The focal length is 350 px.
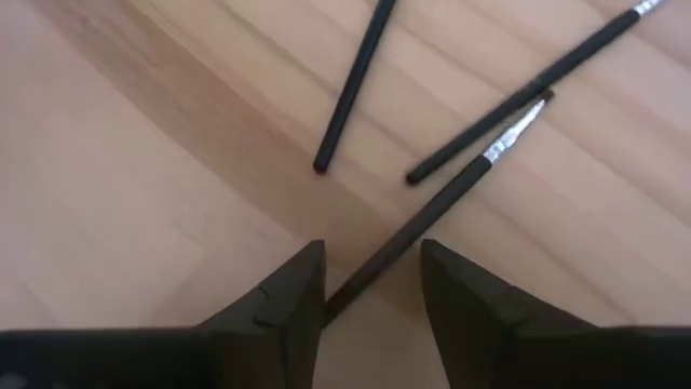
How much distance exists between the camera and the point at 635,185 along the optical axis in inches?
4.40

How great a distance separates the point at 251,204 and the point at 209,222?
0.014m

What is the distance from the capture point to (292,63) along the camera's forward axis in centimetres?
12.0

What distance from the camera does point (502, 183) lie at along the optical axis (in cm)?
11.2

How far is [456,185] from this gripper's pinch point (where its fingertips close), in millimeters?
34

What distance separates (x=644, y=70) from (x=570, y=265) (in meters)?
0.074

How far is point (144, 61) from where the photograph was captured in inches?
4.75

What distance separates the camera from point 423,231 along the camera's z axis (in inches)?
4.28

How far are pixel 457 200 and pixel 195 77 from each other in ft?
0.316

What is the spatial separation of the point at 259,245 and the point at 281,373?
5.8cm

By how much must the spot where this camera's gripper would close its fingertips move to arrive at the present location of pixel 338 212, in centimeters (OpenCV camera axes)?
(-1.2, -1.4, 0.1)

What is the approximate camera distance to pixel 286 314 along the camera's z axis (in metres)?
0.062

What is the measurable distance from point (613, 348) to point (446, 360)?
0.052m

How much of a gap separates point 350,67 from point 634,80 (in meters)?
0.097

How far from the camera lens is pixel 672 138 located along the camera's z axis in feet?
0.376

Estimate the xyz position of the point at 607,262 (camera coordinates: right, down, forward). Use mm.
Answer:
(82, 20, 107)

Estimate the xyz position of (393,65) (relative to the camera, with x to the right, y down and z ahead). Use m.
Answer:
(0.017, -0.045, 0.120)

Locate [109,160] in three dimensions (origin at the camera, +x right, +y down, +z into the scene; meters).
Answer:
(-0.076, -0.012, 0.114)

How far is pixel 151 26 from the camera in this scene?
12.3 centimetres

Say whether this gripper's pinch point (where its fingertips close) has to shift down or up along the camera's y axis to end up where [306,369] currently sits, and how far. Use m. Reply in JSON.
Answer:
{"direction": "down", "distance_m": 0.018}

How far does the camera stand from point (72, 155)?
0.375 ft

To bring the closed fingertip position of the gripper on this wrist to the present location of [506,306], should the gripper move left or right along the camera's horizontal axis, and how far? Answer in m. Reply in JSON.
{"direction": "right", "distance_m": 0.021}
